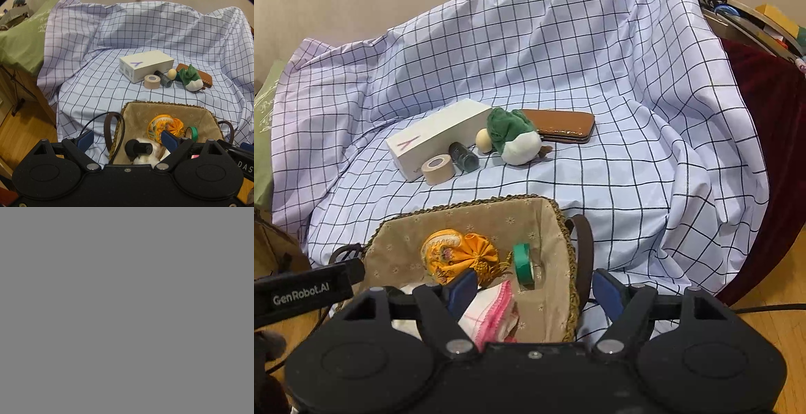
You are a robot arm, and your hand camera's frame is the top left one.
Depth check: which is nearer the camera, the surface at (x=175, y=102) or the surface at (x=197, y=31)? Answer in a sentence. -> Looking at the surface at (x=175, y=102) and the surface at (x=197, y=31), what sits nearer the lens is the surface at (x=175, y=102).
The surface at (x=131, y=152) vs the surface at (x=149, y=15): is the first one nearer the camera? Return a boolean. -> true
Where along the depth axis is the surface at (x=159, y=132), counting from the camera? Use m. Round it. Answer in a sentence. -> The camera sees the surface at (x=159, y=132) at a depth of 0.26 m.
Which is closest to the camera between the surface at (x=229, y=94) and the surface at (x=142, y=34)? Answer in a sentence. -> In the depth comparison of the surface at (x=229, y=94) and the surface at (x=142, y=34), the closer one is the surface at (x=229, y=94).
